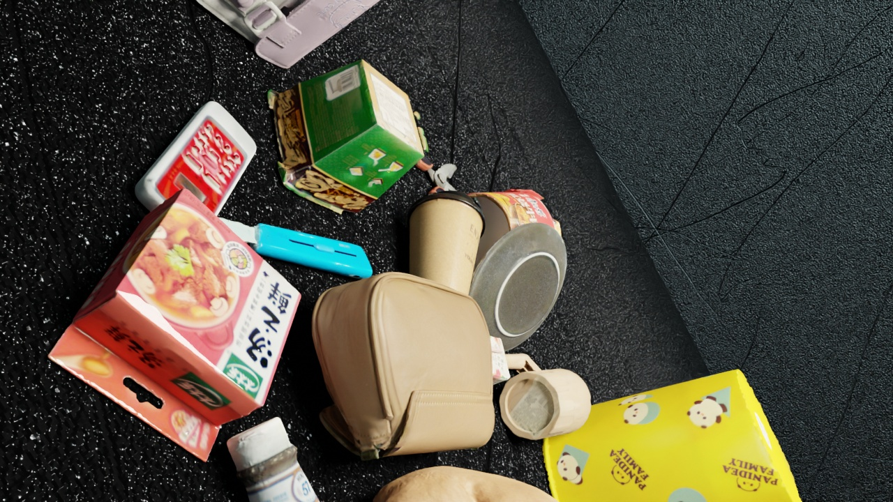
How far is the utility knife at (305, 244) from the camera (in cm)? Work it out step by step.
Opposite edges: (231, 230), (370, 263)
Physical size parallel to the image plane: about 12.2 cm
Size in the image = sqrt((370 - 231)^2 + (263 - 230)^2) = 143 px
Focal length: about 640 px
Depth = focal length * physical size / size in the image = 640 * 12.2 / 143 = 54.6 cm
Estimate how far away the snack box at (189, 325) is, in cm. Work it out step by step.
Opposite edges: (248, 244), (131, 413)
Physical size parallel to the image plane: about 12.8 cm
Size in the image = sqrt((248 - 131)^2 + (413 - 244)^2) = 206 px
Depth = focal length * physical size / size in the image = 640 * 12.8 / 206 = 39.8 cm
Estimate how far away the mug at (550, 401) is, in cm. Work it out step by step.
Opposite edges: (499, 396), (591, 397)
Physical size parallel to the image plane: about 11.5 cm
Size in the image = sqrt((591 - 499)^2 + (397 - 396)^2) = 92 px
Depth = focal length * physical size / size in the image = 640 * 11.5 / 92 = 80.0 cm
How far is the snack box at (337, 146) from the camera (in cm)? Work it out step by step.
Opposite edges: (280, 163), (417, 115)
Physical size parallel to the image plane: about 14.1 cm
Size in the image = sqrt((417 - 280)^2 + (163 - 115)^2) = 145 px
Depth = focal length * physical size / size in the image = 640 * 14.1 / 145 = 62.2 cm
